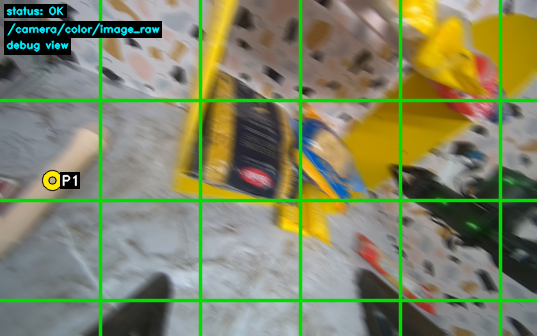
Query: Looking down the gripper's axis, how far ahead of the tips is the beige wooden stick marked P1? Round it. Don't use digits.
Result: twenty centimetres
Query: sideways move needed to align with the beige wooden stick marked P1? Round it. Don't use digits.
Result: left thirty-three centimetres
